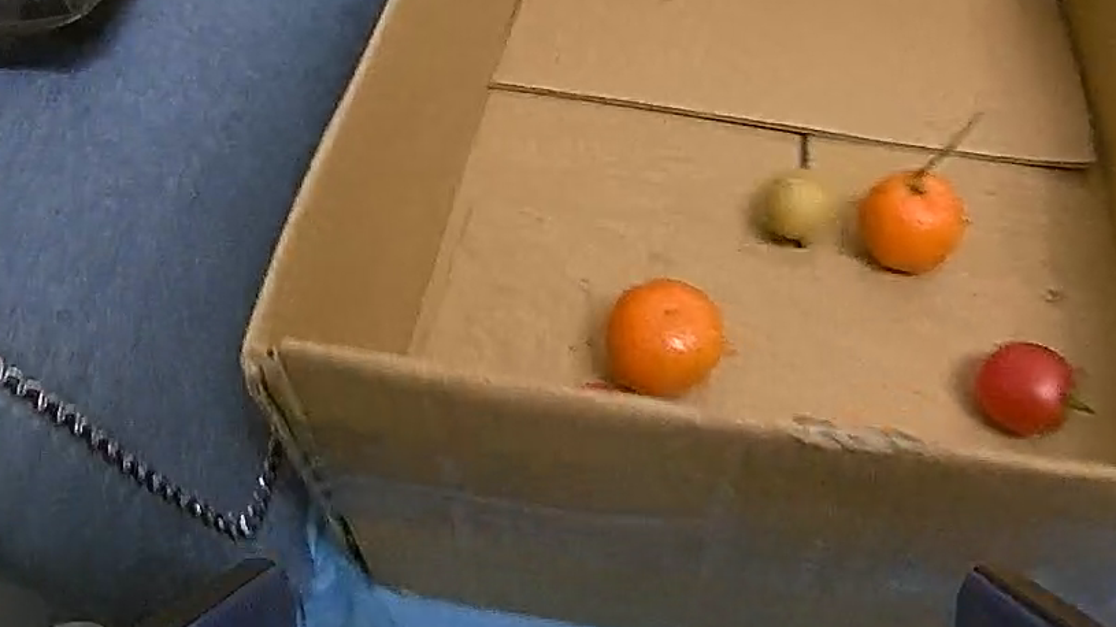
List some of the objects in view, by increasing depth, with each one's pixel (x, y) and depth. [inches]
- red tomato: [1023, 389], 12.4 in
- orange fruit: [664, 337], 12.5 in
- orange fruit: [911, 221], 13.9 in
- green olive: [794, 208], 14.7 in

